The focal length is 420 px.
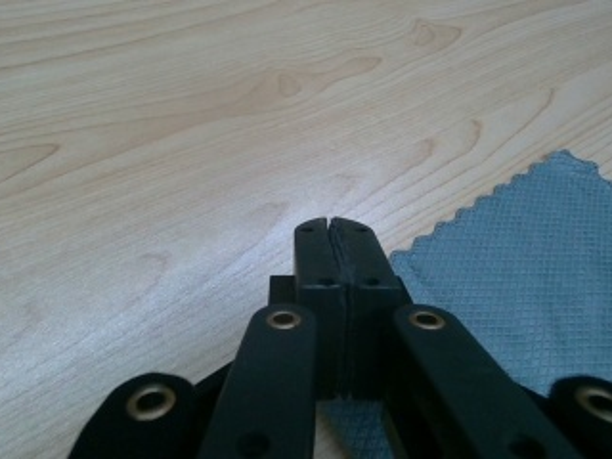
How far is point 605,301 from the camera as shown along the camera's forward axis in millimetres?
176

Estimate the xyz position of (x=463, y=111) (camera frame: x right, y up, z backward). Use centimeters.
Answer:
(8.1, 6.1, -21.8)

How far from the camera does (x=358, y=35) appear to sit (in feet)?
0.761

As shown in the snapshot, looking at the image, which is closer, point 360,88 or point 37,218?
point 37,218

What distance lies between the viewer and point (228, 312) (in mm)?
142

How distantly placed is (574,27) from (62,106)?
1.029ft

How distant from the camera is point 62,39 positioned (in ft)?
0.615

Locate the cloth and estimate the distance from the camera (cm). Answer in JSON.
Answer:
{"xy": [544, 266], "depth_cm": 17.9}

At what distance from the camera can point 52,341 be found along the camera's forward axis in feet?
0.412

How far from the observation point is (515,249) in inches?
7.10

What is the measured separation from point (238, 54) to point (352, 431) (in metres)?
0.177

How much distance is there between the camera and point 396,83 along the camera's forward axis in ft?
0.717

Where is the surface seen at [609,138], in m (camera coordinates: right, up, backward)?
(0.164, 0.049, -0.230)

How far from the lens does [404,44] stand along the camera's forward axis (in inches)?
9.28

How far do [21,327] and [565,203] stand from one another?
227 mm

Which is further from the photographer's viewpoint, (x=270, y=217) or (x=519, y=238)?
(x=519, y=238)

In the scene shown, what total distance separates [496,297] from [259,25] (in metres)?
0.176

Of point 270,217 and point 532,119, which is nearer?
point 270,217
